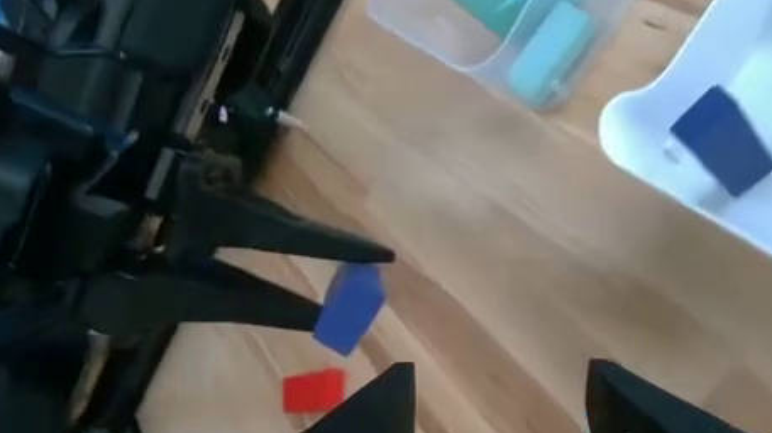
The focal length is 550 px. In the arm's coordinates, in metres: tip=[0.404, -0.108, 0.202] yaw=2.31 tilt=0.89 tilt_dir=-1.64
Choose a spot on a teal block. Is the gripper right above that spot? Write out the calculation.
Teal block: at (552, 53)
Where the gripper would land: (755, 408)
Gap right in the image ≈ -0.084 m
Gap up in the image ≈ 0.217 m
Image right, in the arm's axes = (cos(yaw), sin(yaw)) = (cos(2.31), sin(2.31)) = (-0.674, 0.739)
Image up, in the arm's axes = (-sin(yaw), cos(yaw)) = (-0.739, -0.674)
Move = gap right × image right + gap up × image up = -0.084 × (-0.674, 0.739) + 0.217 × (-0.739, -0.674) = (-0.104, -0.208) m
New position = tip + move = (0.404, -0.108) + (-0.104, -0.208) = (0.300, -0.316) m
Distance to move = √((-0.104)² + (-0.208)²) = 0.233 m
Lined up (within 0.02 m)? 0.233 ≥ 0.02, so no
